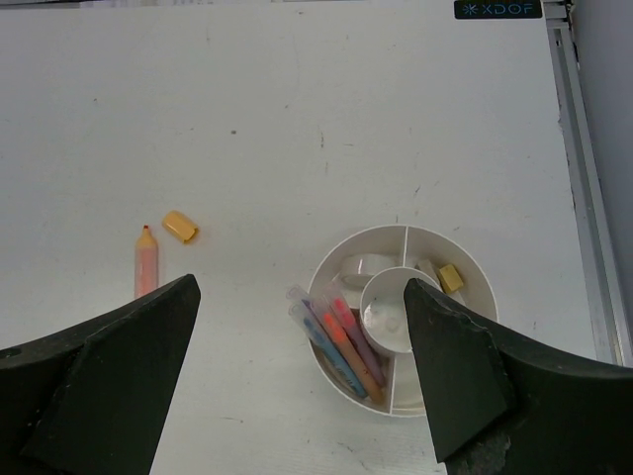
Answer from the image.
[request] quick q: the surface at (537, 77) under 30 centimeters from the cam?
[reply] No
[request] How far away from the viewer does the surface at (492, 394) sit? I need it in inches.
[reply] It's about 3.1 inches away.
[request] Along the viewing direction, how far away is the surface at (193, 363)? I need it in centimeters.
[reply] It's roughly 39.4 centimeters from the lens.
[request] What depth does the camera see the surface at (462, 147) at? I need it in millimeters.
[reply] It's roughly 444 millimeters from the lens.
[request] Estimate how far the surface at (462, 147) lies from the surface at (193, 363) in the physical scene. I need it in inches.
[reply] That's roughly 14.9 inches.
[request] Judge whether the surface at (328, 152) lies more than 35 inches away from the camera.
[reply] No
